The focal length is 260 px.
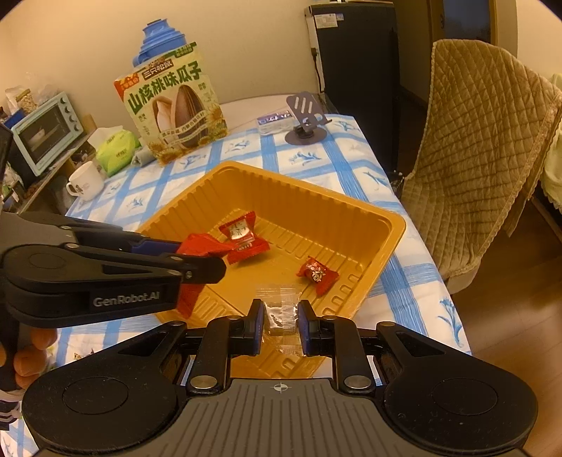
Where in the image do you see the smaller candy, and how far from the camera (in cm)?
(316, 274), 26.8 cm

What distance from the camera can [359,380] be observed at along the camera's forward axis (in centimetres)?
5.7

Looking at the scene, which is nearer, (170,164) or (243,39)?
(170,164)

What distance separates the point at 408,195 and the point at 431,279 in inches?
24.80

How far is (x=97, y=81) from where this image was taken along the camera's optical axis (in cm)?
91.4

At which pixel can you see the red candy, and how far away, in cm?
(242, 237), 30.7 cm

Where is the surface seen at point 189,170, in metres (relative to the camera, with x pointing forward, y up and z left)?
(0.517, 0.152, 0.189)

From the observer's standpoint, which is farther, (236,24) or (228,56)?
(228,56)

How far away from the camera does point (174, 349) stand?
0.244ft

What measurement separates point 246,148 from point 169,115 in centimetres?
19.2

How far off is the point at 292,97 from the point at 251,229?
0.940 ft

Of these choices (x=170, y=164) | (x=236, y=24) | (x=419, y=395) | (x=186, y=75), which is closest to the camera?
(x=419, y=395)

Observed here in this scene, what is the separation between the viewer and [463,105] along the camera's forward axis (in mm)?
495

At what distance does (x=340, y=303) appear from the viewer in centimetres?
25.9

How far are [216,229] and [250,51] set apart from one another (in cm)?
100.5

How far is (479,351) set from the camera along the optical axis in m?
0.757

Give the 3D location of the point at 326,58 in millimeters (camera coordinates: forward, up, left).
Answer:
(721, 624, -156)

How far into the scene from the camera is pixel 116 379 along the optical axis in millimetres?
51

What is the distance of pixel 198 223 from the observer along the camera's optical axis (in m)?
0.356

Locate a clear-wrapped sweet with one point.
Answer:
(279,314)
